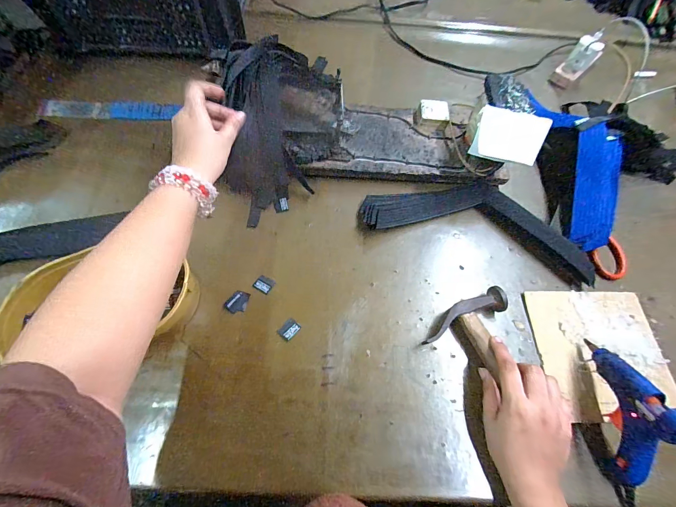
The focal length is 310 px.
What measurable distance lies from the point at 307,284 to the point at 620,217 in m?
0.572

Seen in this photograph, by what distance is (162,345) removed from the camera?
1.198 ft

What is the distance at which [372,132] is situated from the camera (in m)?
0.499

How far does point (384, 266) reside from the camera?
16.99 inches

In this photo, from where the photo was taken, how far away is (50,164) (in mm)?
456

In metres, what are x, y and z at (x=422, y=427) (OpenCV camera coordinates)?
(0.097, 0.199, 0.351)

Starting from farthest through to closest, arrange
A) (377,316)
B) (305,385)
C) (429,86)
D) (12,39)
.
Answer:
(429,86) → (12,39) → (377,316) → (305,385)

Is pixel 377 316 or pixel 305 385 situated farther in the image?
pixel 377 316

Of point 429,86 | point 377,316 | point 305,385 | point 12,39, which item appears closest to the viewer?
point 305,385

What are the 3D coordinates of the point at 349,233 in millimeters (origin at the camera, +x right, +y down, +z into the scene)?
(17, -30, 448)

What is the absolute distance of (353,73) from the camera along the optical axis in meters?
0.621

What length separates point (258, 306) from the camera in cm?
39.6

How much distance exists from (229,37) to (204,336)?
0.518 metres

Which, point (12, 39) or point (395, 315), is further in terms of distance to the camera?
point (12, 39)

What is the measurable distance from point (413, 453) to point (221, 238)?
1.178ft

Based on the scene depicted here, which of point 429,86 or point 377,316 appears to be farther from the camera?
point 429,86

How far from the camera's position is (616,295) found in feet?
1.382

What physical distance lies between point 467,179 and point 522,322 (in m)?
0.220

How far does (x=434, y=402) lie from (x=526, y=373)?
106 mm

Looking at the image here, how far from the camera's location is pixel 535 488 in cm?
29.5

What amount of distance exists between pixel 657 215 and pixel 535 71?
1.154 feet

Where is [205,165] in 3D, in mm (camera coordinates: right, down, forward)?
(-140, -92, 325)

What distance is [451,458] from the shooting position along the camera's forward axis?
1.112ft
